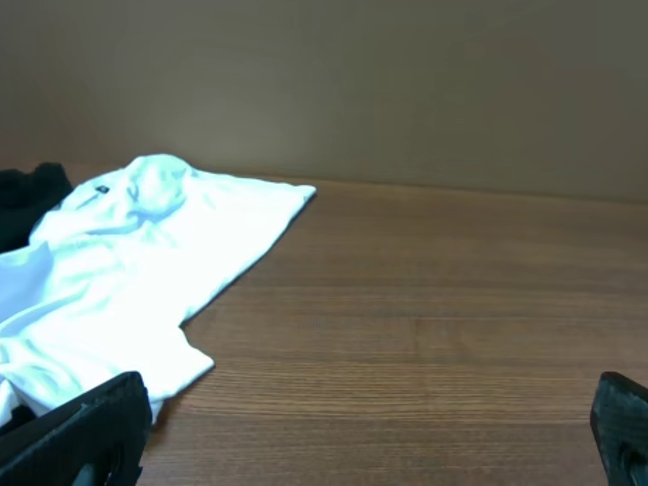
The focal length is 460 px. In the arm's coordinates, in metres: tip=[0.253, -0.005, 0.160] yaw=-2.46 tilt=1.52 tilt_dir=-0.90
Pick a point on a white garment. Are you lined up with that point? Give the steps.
White garment: pixel (58, 314)
Going straight down, the gripper lands: below the image
Gap right in the image ≈ -0.215 m
Gap up in the image ≈ 0.198 m
Image right, in the arm's axes = (cos(yaw), sin(yaw)) = (cos(-2.46), sin(-2.46)) = (-0.777, -0.630)
Image up, in the arm's axes = (-sin(yaw), cos(yaw)) = (0.630, -0.777)
Move = gap right × image right + gap up × image up = -0.215 × (-0.777, -0.630) + 0.198 × (0.630, -0.777) = (0.292, -0.018) m
Goal = tip + move = (0.253, -0.005) + (0.292, -0.018) = (0.545, -0.023) m
Distance to move = √(0.292² + (-0.018)²) = 0.293 m
Lined up (within 0.02 m)? 0.293 ≥ 0.02, so no
